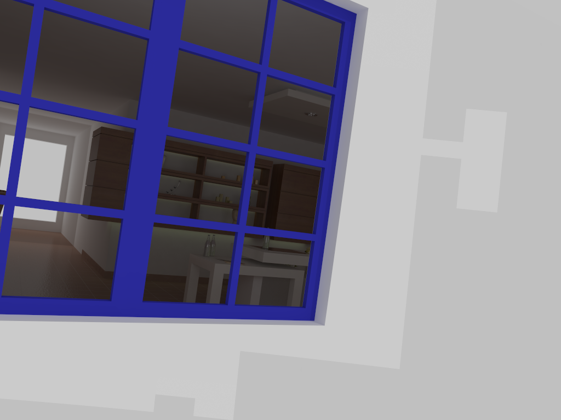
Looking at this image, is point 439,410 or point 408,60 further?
point 439,410

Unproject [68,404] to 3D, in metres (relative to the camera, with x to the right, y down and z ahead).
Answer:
(-0.72, 0.66, 1.65)

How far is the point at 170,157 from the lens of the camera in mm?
6964

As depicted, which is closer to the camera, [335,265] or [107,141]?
[335,265]

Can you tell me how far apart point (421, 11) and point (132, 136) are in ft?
15.9

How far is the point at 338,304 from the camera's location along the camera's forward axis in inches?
85.8

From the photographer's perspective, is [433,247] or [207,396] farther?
[433,247]

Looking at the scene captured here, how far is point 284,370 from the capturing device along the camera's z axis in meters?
2.06

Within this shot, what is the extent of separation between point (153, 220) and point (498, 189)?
73.8 inches

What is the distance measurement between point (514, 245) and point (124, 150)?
5031 millimetres

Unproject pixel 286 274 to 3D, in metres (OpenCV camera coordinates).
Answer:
(0.06, 0.66, 4.96)

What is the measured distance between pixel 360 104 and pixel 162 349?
1327mm

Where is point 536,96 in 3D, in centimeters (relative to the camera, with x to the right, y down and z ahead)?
(146, -65, 278)

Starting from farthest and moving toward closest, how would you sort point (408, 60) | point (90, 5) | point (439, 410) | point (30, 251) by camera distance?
point (30, 251), point (90, 5), point (439, 410), point (408, 60)

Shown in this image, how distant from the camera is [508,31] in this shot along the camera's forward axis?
263 centimetres

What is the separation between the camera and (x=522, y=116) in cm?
273

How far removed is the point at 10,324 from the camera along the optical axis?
1.55 meters

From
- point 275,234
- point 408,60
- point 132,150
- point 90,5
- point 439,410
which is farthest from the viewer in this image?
point 90,5

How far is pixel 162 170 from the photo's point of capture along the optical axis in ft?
21.7

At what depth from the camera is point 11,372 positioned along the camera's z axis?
156cm

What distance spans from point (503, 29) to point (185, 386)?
2.40m

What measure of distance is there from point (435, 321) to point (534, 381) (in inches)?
38.2

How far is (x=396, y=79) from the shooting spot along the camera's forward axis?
89.5 inches
